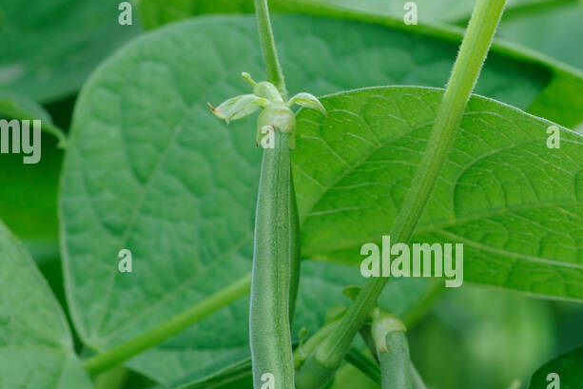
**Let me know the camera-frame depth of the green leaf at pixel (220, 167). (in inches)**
16.2

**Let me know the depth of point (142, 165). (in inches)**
16.3

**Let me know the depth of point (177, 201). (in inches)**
16.3

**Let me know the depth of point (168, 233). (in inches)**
16.3

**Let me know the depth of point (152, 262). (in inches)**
16.3

